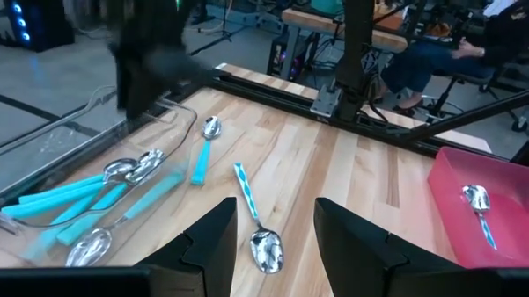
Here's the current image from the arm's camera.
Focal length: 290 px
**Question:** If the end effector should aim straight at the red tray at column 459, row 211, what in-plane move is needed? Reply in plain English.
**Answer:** Lining the jaws up with the red tray at column 459, row 211 requires a translation of 30.4 centimetres to the right and 16.2 centimetres down.

